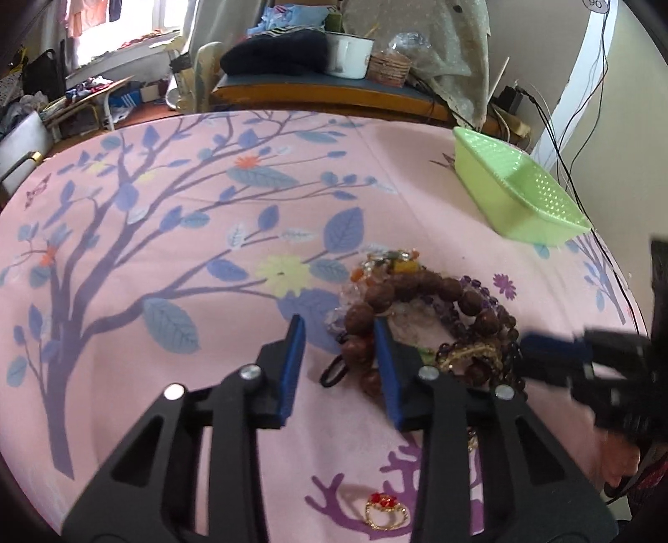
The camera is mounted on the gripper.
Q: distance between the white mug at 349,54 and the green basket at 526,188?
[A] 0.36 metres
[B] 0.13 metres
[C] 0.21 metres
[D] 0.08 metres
A
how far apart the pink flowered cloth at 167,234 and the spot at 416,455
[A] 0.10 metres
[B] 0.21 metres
B
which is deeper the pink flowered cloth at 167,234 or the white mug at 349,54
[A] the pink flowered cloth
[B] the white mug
B
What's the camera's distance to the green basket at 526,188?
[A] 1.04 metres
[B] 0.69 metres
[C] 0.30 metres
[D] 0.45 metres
C
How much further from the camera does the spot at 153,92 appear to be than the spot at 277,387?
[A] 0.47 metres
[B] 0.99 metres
B
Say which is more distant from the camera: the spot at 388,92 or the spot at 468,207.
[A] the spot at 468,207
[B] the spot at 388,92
B
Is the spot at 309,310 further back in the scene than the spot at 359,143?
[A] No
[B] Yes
A
